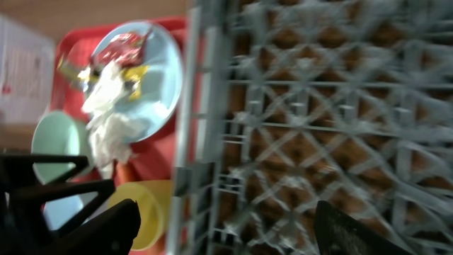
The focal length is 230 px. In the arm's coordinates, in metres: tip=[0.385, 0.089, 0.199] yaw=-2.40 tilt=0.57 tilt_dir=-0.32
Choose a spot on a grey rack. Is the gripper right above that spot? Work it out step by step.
Grey rack: at (406, 95)
Spot straight below the gripper: (273, 165)
Gap right in the picture ≈ 0.138 m
Gap up in the picture ≈ 0.078 m
Picture right, in the arm's axes = (cos(yaw), sin(yaw)) = (cos(-2.40), sin(-2.40)) = (-0.737, -0.675)
Picture up, in the arm's axes = (-sin(yaw), cos(yaw)) = (0.675, -0.737)
Move = gap right × picture right + gap up × picture up = 0.138 × (-0.737, -0.675) + 0.078 × (0.675, -0.737) = (-0.049, -0.151) m
Target = tip + move = (0.385, 0.089) + (-0.049, -0.151) = (0.336, -0.062) m
Distance to move = √((-0.049)² + (-0.151)²) = 0.159 m
Lined up (within 0.02 m)? 0.159 ≥ 0.02, so no
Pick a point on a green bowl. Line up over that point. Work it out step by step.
Green bowl: at (60, 137)
Spot straight below the gripper: (273, 165)
Gap right in the picture ≈ -0.366 m
Gap up in the picture ≈ 0.036 m
Picture right, in the arm's axes = (cos(yaw), sin(yaw)) = (cos(-2.40), sin(-2.40)) = (-0.737, -0.675)
Picture up, in the arm's axes = (-sin(yaw), cos(yaw)) = (0.675, -0.737)
Move = gap right × picture right + gap up × picture up = -0.366 × (-0.737, -0.675) + 0.036 × (0.675, -0.737) = (0.294, 0.221) m
Target = tip + move = (0.385, 0.089) + (0.294, 0.221) = (0.679, 0.310) m
Distance to move = √(0.294² + 0.221²) = 0.368 m
Lined up already (within 0.02 m)? 0.368 ≥ 0.02, so no
